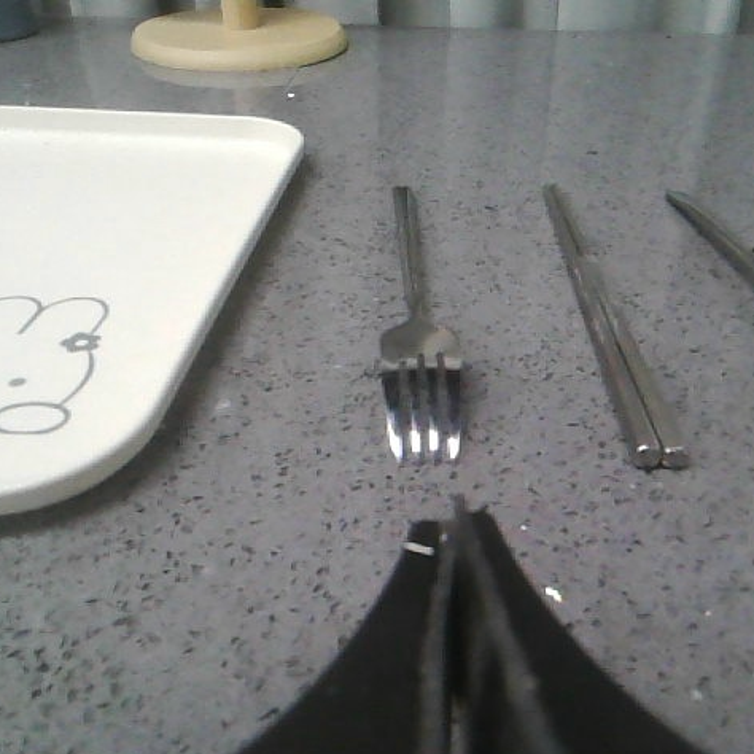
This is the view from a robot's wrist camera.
In the photo, the fork located at [420, 350] appears, relative to the tray located at [99, 234], more to the right.
compared to the tray located at [99, 234], the slim shiny metal utensil located at [649, 428] is more to the right in this shot.
For the fork located at [420, 350] versus the tray located at [99, 234] in the camera frame, the vertical direction is down.
the on-screen vertical direction for getting the slim shiny metal utensil located at [649, 428] to the tray located at [99, 234] is up
